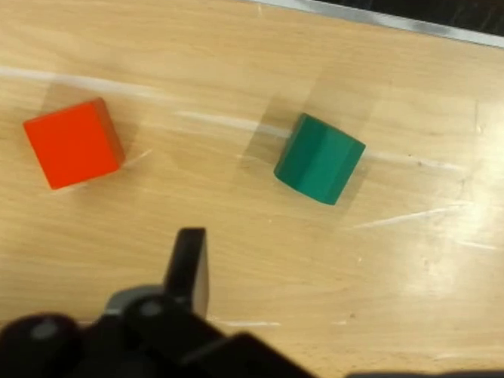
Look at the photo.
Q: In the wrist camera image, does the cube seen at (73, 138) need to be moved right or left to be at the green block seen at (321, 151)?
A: right
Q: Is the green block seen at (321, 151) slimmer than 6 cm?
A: yes
